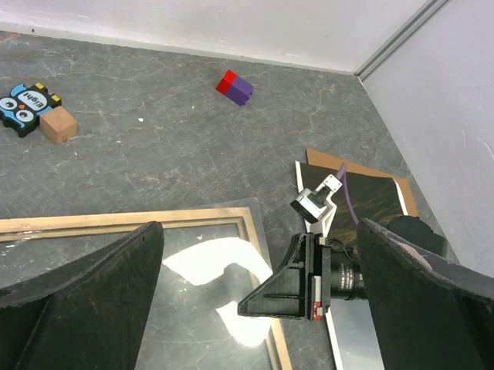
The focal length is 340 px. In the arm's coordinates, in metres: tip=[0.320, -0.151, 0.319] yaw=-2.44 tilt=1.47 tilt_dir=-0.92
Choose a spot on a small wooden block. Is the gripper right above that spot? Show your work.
Small wooden block: pixel (59, 122)
Spot straight below the gripper: (131, 332)
Gap right in the image ≈ -0.141 m
Gap up in the image ≈ 0.227 m
Image right, in the arm's axes = (cos(yaw), sin(yaw)) = (cos(-2.44), sin(-2.44)) = (-0.764, -0.645)
Image up, in the arm's axes = (-sin(yaw), cos(yaw)) = (0.645, -0.764)
Move = gap right × image right + gap up × image up = -0.141 × (-0.764, -0.645) + 0.227 × (0.645, -0.764) = (0.254, -0.082) m
New position = tip + move = (0.320, -0.151) + (0.254, -0.082) = (0.574, -0.233) m
Distance to move = √(0.254² + (-0.082)²) = 0.267 m
Lined up (within 0.02 m)? 0.267 ≥ 0.02, so no
